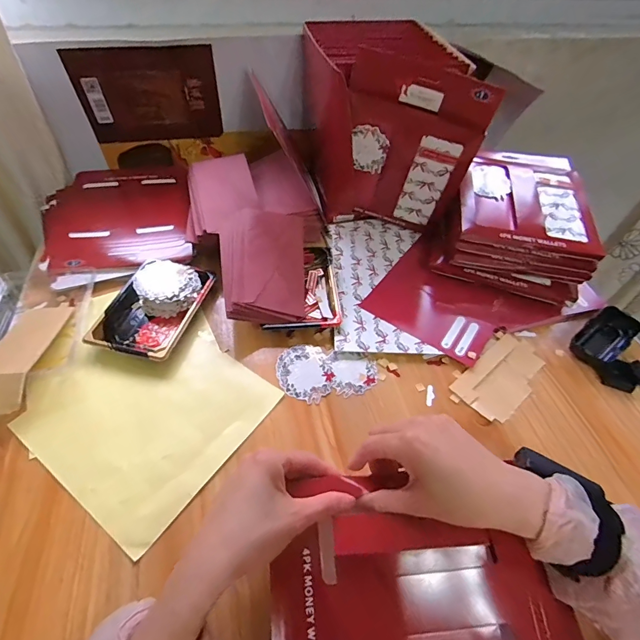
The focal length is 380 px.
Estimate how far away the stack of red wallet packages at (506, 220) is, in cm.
61.5
